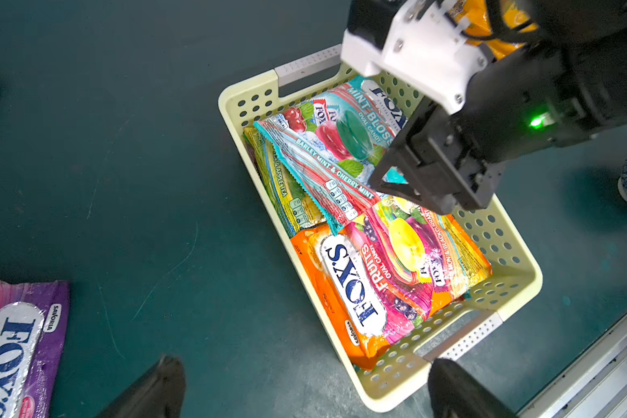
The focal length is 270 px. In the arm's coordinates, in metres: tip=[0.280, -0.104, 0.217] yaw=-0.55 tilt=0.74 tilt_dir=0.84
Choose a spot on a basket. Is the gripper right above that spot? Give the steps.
Basket: at (250, 101)
Spot straight below the gripper: (276, 321)
Error right in the picture ≈ -0.035 m
Error up in the picture ≈ 0.202 m
Picture right, in the arm's axes = (cos(yaw), sin(yaw)) = (cos(-0.55), sin(-0.55)) = (0.853, -0.523)
Picture up, in the arm's axes = (-sin(yaw), cos(yaw)) = (0.523, 0.853)
Move = error right × picture right + error up × picture up = -0.035 × (0.853, -0.523) + 0.202 × (0.523, 0.853) = (0.076, 0.191) m
Target = tip + move = (0.280, -0.104) + (0.076, 0.191) = (0.356, 0.087) m
Distance to move = √(0.076² + 0.191²) = 0.206 m
Lined up (within 0.02 m)? 0.206 ≥ 0.02, so no
